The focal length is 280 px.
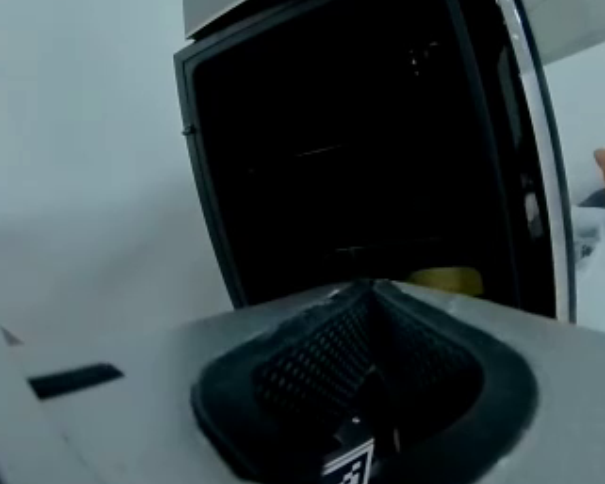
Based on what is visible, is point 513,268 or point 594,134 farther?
point 594,134

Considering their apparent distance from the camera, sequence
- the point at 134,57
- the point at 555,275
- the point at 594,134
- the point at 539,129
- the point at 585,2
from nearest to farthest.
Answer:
the point at 585,2 → the point at 539,129 → the point at 555,275 → the point at 594,134 → the point at 134,57

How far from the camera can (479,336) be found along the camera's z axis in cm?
7.1

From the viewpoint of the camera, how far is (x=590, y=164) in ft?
1.125

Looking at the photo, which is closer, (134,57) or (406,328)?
(406,328)

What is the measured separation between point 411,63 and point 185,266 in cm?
66.5

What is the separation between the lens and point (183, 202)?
710 mm

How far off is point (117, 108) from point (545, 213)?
76.6 cm

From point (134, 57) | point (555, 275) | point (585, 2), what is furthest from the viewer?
point (134, 57)

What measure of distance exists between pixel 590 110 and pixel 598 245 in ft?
0.957

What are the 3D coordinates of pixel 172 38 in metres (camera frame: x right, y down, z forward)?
(-0.390, -0.516, 0.639)

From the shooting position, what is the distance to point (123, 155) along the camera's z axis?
590 millimetres

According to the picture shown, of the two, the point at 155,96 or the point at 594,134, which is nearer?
the point at 594,134

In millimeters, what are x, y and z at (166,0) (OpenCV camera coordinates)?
(-430, -625, 602)

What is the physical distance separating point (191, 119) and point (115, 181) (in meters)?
0.354

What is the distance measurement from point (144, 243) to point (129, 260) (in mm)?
49

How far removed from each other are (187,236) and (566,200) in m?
0.738

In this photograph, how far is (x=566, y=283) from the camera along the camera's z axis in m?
0.167

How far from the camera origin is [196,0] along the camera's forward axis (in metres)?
0.267

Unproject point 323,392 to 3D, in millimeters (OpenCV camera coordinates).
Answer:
(5, 51, 98)

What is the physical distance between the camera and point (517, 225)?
0.170 meters

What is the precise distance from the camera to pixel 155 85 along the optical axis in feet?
2.057

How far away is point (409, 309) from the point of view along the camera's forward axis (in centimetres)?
9.1
